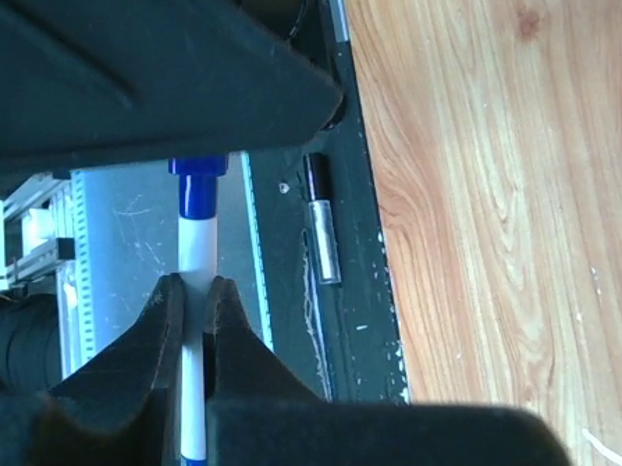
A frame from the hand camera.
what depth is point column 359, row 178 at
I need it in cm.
Point column 359, row 178 sits about 40.1 centimeters away.

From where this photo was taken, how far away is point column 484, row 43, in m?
It's 0.334 meters away.

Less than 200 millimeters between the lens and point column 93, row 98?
yes

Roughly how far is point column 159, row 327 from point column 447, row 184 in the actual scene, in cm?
My estimate is 27.3 centimeters.

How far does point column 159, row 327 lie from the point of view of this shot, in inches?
4.0 inches from the camera.

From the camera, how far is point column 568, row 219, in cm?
It's roughly 30.3 centimeters from the lens.

